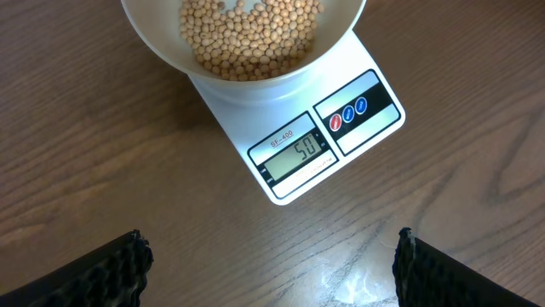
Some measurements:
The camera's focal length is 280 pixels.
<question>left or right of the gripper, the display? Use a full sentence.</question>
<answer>Relative to my fingers, the display is on my right.</answer>
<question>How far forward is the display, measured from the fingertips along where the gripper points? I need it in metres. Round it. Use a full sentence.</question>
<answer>Ignoring sideways offset, the display is ahead of the fingertips along the gripper's pointing direction by 0.16 m.</answer>
